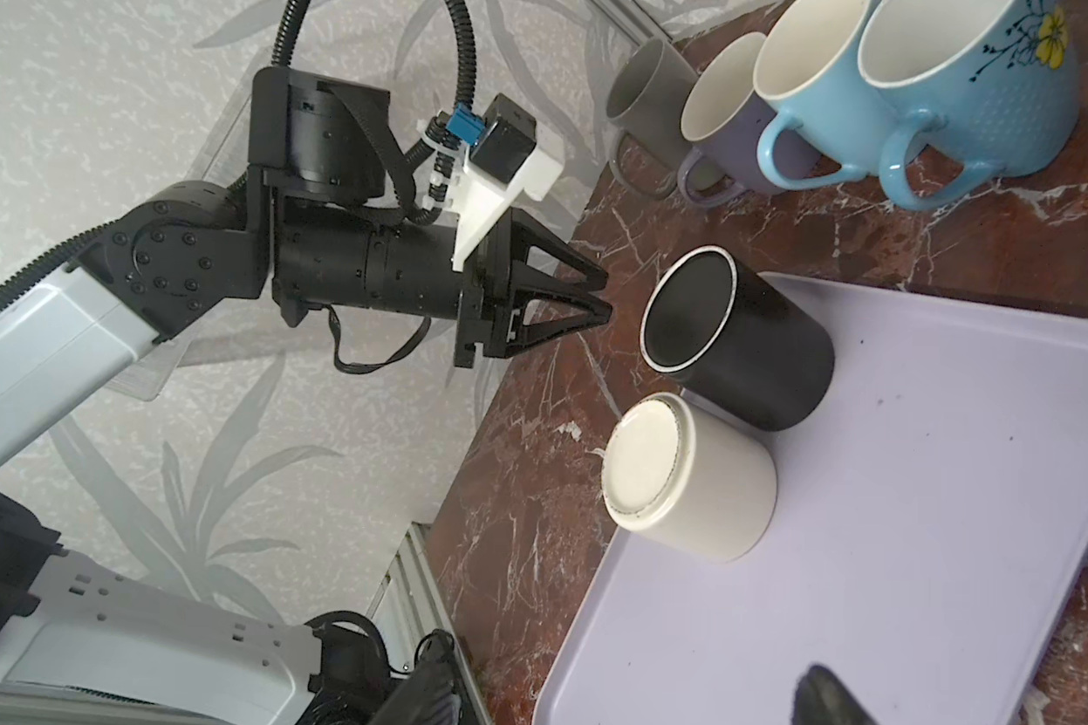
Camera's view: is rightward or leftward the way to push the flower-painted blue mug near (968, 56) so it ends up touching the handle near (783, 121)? leftward
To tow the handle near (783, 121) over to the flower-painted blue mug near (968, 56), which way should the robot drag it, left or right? right
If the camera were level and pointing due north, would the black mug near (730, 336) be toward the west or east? east
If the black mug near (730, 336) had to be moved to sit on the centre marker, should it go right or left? left
